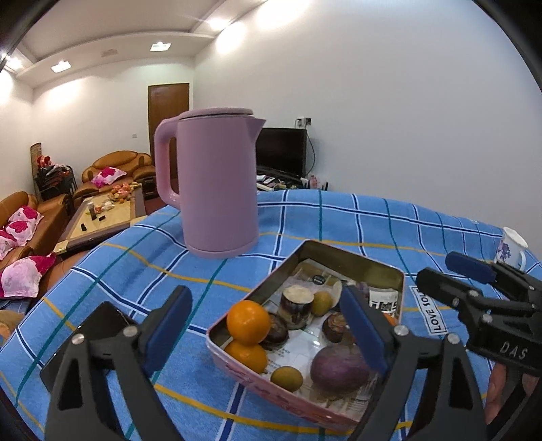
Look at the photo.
The range from the camera to the tall pink kettle at 217,183 is twenty-eight centimetres.
From the viewpoint, the dark phone at 102,326 is farther than the pink tin at 237,368 by approximately four centimetres.
The front-to-back separation from pixel 352,298 back to pixel 253,126 is seventeen centimetres.
Seen from the camera, of pixel 141,101 and the round purple fruit at 340,368 the further one is pixel 141,101.
Along the camera's viewing axis, pixel 117,152 is two hundred seventy-eight centimetres out.
The distance from the camera to pixel 117,231 is one hundred thirteen centimetres.
distance from the pink tin at 237,368 to the tall pink kettle at 217,183 is roughly twenty-three centimetres
Pixel 315,111 appears at a camera distance of one hundred fifty-eight centimetres.
